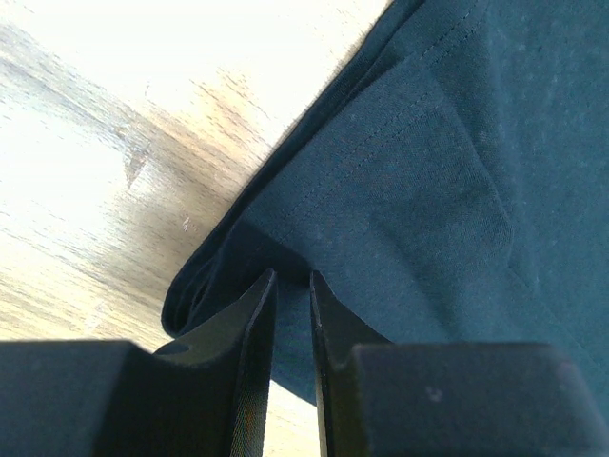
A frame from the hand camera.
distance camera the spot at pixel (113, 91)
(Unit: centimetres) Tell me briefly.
The spot at pixel (113, 91) sits about 11.7 cm away.
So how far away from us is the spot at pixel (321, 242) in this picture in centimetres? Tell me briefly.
Estimated at 15.4 cm.
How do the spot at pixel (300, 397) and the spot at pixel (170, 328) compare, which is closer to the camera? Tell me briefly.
The spot at pixel (170, 328), I think.
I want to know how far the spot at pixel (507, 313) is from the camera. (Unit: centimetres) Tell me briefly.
It's about 20.5 cm away.
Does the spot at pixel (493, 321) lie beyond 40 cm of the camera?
No
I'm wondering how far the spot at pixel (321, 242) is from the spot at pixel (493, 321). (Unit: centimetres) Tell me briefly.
It's about 11.6 cm.
